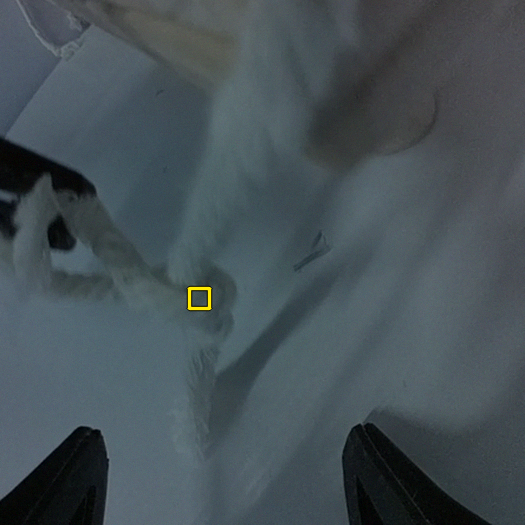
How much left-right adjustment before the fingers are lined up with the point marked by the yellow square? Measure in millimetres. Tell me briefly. Estimate: 6 mm to the left.
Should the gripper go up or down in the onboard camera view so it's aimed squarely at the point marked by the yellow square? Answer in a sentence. That's a move up.
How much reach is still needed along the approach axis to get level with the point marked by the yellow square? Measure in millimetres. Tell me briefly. 24 mm more.
